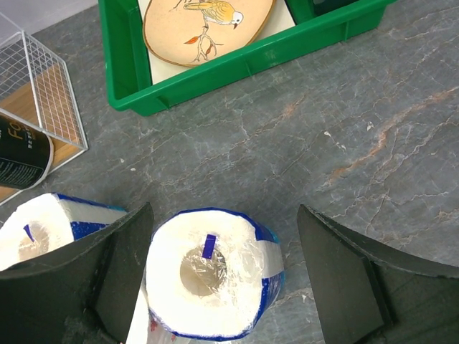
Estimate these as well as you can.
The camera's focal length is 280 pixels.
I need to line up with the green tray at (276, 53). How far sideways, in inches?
right by 2.5
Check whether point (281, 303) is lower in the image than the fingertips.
yes
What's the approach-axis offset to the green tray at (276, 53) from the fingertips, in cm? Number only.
25.6
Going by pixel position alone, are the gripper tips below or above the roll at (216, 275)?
above
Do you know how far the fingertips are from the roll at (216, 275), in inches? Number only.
3.6
